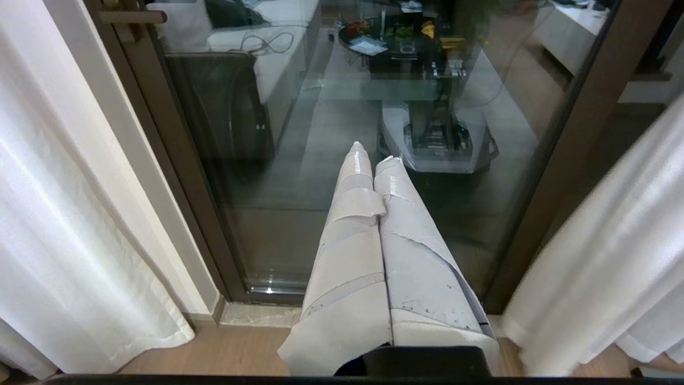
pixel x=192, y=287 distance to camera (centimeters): 107.5
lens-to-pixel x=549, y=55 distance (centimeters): 61.5
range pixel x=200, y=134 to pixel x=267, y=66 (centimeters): 24.9
